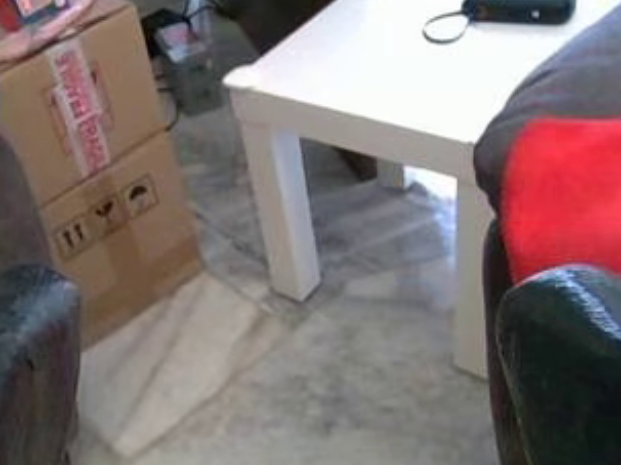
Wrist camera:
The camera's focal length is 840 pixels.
Given 30 centimeters, is the point at (572, 138) nearer the camera than that? Yes or no? -> no
Determine the distance from the point at (93, 447) to the point at (572, 138). Give it in centimeters. No need to be exact. -> 75 centimeters
Is the point at (287, 285) set back farther from the camera than the point at (537, 128)? Yes or no? -> yes
How far from the point at (554, 418) is the point at (287, 285) (centimeters)? No need to be exact. -> 104 centimeters
What's the camera depth reading for the point at (142, 332) (centimeters)? No need to be exact. -> 113 centimeters
From where this photo was taken, how far away is the point at (93, 447) (centimeters)? No need to be exact. -> 98 centimeters
I want to know how far the point at (554, 418) is from the camera. Give it in centimeters. No need to be exact. -> 9 centimeters
Tell me the distance between the point at (537, 128) and the point at (142, 332). Give it in centimeters. No need to be exact. -> 79 centimeters
